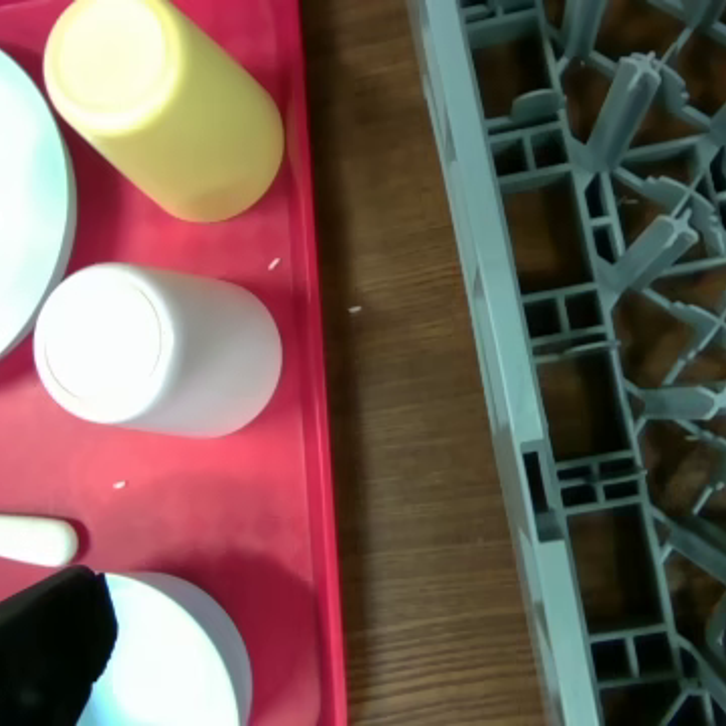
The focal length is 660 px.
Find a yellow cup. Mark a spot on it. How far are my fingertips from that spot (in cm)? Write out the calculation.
Where the fingertips would meet: pixel (412, 601), depth ≈ 9.5 cm
Yellow cup: pixel (152, 91), depth ≈ 22.8 cm
Forward = object depth - fingertip depth = 22.8 - 9.5 = 13.3 cm
Right of the fingertips ≈ -9.1 cm
Down from the fingertips ≈ -12.9 cm
Distance = sqrt(forward^2 + right^2 + down^2) = sqrt(13.3^2 + (-9.1)^2 + (-12.9)^2) = 20.6 cm
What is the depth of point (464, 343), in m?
0.294
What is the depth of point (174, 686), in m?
0.290
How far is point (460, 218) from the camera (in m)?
0.224
